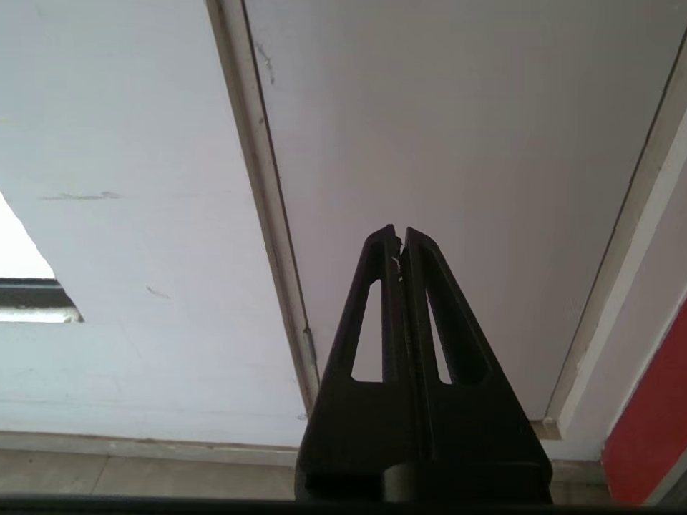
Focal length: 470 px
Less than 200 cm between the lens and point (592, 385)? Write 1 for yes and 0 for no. 1
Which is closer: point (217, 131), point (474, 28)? Looks like point (474, 28).
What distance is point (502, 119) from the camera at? Point (502, 119) sits about 60.9 cm away.
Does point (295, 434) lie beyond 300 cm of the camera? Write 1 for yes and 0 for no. 0
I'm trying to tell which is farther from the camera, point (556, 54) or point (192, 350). The more distant is point (192, 350).
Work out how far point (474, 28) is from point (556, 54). That's roughly 10.3 cm.
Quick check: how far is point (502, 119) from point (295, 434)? ~87.3 cm
